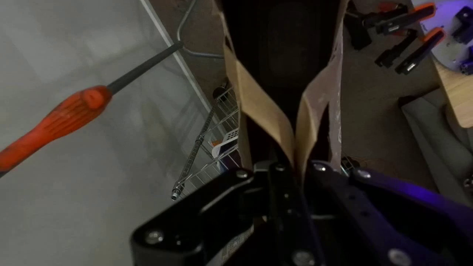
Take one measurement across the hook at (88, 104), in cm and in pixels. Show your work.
Actual size ≈ 2.4 cm
Opposite edges: (79, 91), (96, 117)
Size in pixels = √((96 − 79)² + (117 − 91)²) = 31 px
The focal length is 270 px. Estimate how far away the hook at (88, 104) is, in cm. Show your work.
Distance = focal length × actual size / size in pixels = 270 × 2.4 / 31 = 20.9 cm
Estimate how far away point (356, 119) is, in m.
1.642
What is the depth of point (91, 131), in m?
0.768
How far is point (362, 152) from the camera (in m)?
1.741
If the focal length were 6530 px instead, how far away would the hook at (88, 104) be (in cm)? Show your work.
Distance = focal length × actual size / size in pixels = 6530 × 2.4 / 31 = 505.5 cm
